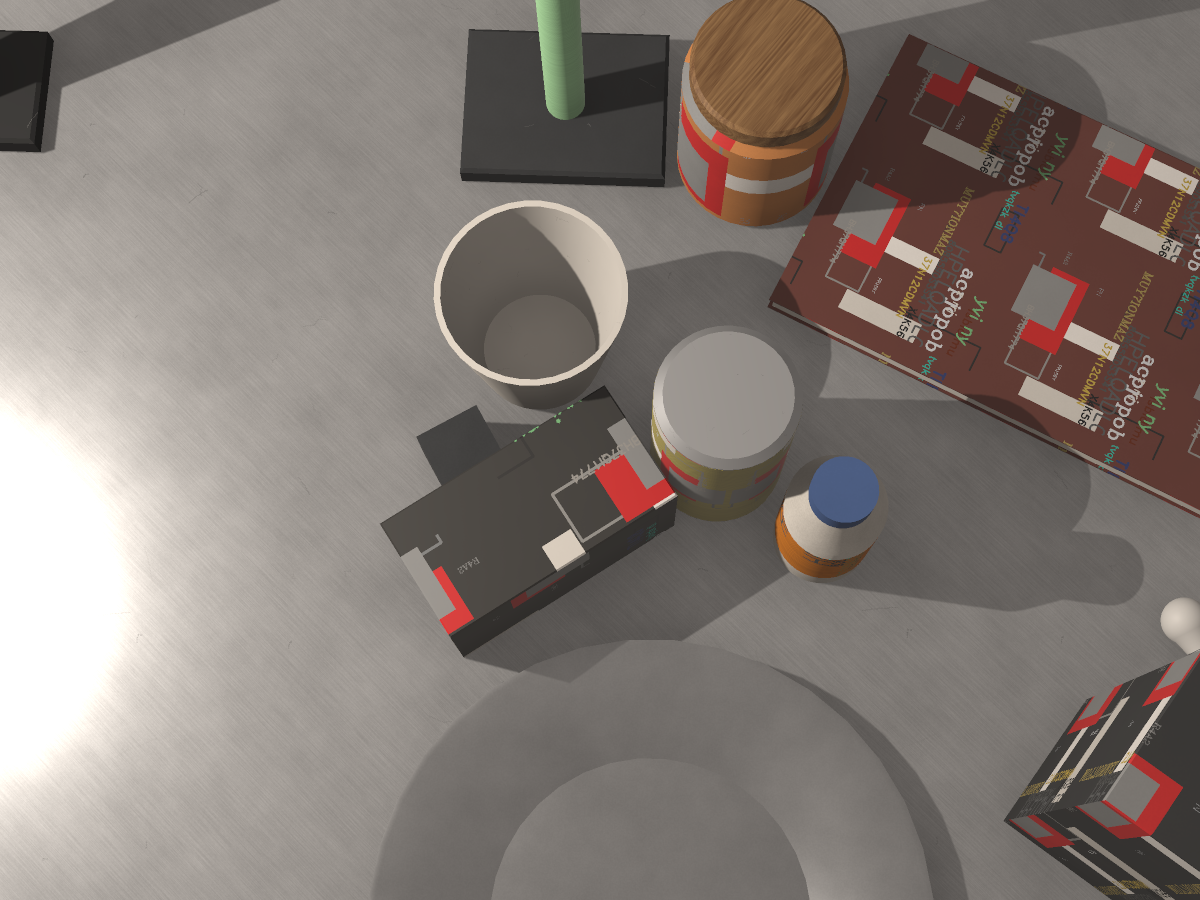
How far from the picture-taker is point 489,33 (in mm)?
969

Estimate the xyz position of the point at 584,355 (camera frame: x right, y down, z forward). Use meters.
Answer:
(-0.008, -0.048, 0.939)

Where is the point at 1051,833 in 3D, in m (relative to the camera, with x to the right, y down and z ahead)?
(0.202, 0.172, 0.829)

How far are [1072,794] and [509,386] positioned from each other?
0.306m

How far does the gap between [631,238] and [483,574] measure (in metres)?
0.213

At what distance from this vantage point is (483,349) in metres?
0.939

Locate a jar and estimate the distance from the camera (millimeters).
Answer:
(760, 109), 850 millimeters

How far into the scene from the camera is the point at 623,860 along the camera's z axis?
879 millimetres

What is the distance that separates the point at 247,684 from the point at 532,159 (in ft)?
0.990

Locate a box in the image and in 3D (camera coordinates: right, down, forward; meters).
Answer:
(533, 521), at (-0.031, 0.033, 0.850)

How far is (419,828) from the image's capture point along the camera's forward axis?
87.4 cm

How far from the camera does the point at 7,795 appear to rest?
0.895m

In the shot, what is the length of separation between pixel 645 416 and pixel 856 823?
0.739 ft

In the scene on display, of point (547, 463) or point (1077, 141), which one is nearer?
point (547, 463)

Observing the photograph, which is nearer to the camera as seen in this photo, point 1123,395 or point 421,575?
point 421,575

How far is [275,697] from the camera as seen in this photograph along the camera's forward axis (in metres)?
0.904

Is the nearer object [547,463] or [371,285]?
[547,463]

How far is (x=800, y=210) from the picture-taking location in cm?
95.2

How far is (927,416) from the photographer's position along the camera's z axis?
933 mm
